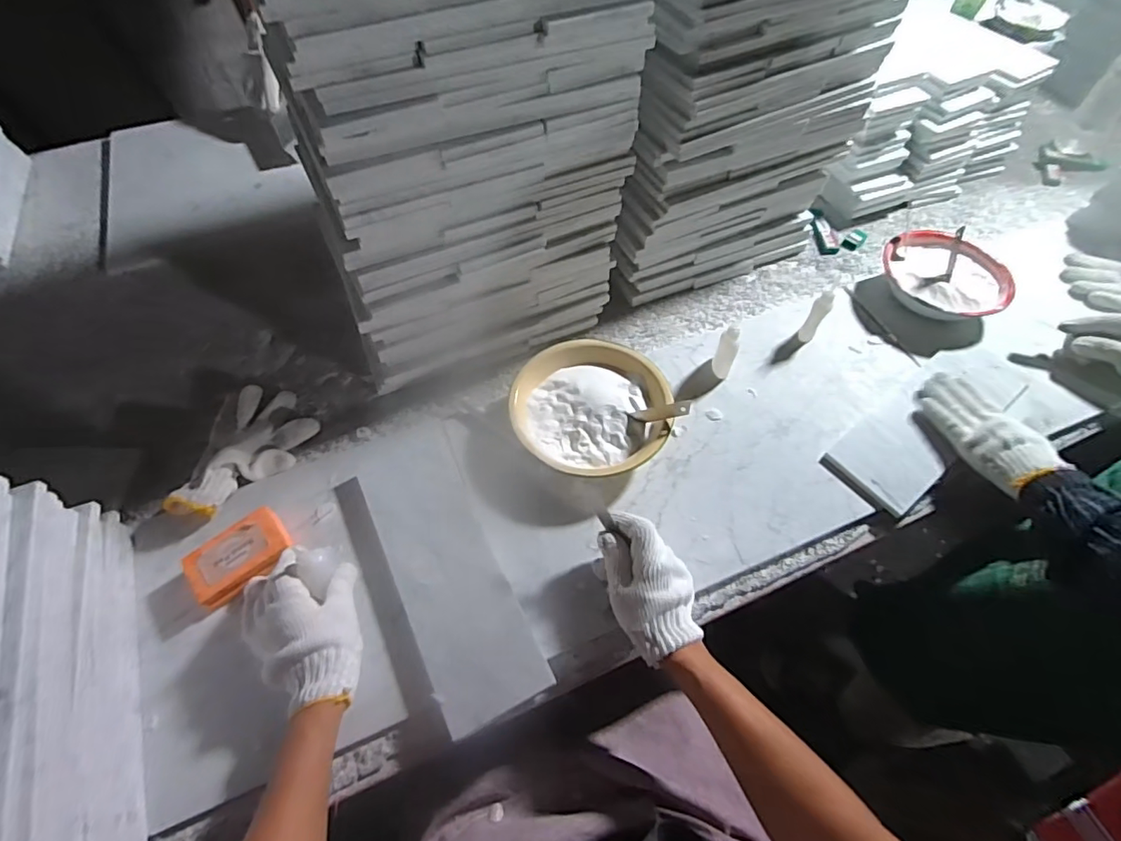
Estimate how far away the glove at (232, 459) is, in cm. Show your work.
Opposite edges: (288, 391), (207, 518)
True span ≈ 17.3 cm
Apparent span = √((288 − 207)² + (518 − 391)²) = 151 px
Focal length ≈ 540 px
Depth = focal length × true span / apparent span = 540 × 17.3 / 151 = 61.9 cm
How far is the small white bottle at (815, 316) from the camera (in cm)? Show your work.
Opposite edges: (832, 291), (800, 340)
True span ≈ 7.7 cm
Apparent span = √((832 − 800)² + (340 − 291)²) = 59 px
Depth = focal length × true span / apparent span = 540 × 7.7 / 59 = 70.5 cm
